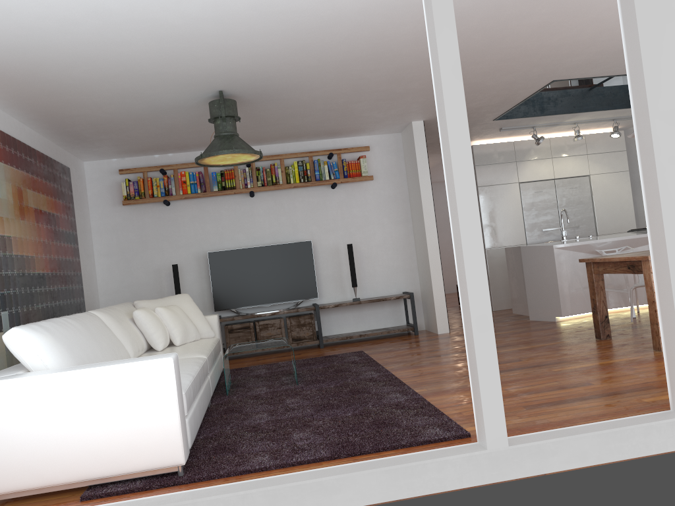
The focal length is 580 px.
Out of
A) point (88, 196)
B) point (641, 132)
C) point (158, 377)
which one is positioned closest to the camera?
point (641, 132)

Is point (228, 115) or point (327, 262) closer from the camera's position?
point (228, 115)

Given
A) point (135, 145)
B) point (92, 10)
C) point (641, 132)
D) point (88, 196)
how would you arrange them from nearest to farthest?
point (641, 132), point (92, 10), point (135, 145), point (88, 196)

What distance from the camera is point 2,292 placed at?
4322mm

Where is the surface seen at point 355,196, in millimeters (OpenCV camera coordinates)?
(226, -711, 7290)

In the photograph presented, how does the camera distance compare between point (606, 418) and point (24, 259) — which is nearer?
point (606, 418)

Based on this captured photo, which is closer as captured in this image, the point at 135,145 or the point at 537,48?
the point at 537,48

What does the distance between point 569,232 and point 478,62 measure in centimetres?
455

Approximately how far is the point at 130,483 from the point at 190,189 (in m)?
4.51

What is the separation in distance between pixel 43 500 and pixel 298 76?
11.3 ft

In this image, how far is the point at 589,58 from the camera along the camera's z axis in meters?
5.21

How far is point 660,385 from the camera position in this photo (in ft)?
11.5

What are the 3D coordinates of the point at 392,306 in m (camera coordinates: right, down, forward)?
(0.69, 0.67, 7.30)

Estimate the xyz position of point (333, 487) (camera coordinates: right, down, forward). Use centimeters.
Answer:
(-1, 91, 227)

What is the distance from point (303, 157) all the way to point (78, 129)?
2577 millimetres

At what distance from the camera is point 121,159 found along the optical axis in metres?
6.94

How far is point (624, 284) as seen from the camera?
6797 millimetres

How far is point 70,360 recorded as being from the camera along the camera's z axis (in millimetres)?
3115

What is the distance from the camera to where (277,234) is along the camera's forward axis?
715cm

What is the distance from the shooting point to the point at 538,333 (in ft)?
19.6

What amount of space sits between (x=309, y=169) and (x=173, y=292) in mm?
2191

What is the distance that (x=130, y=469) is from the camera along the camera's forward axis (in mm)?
2795

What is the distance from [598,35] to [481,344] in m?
3.49
